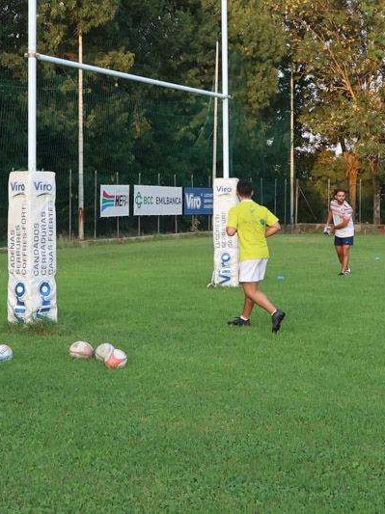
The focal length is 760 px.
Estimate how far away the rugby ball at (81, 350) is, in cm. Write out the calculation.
Edge pixels: (68, 349), (93, 349)
Real span ≈ 24.6 cm
Apparent span = 93 - 68 = 25 px
Depth = focal length * real span / apparent span = 760 * 24.6 / 25 = 747.8 cm
